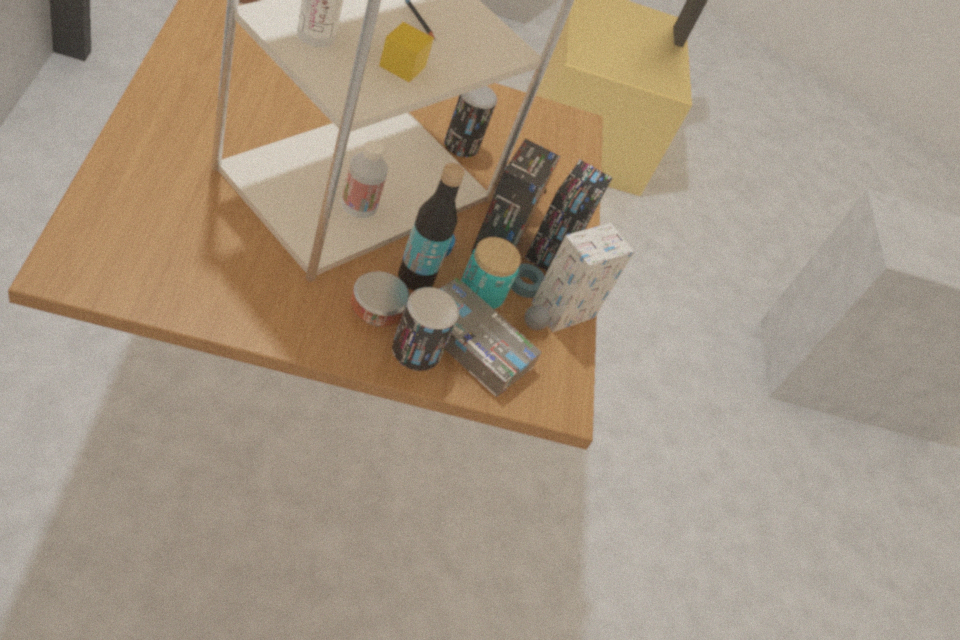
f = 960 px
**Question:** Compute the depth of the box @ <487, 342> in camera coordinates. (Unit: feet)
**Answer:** 4.6 ft

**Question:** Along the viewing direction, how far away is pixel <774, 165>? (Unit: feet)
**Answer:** 11.5 ft

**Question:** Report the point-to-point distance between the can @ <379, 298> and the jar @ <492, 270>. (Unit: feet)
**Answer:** 0.6 ft

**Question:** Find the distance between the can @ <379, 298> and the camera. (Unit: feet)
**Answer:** 4.6 ft

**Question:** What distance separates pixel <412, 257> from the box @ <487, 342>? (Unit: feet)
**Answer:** 0.6 ft

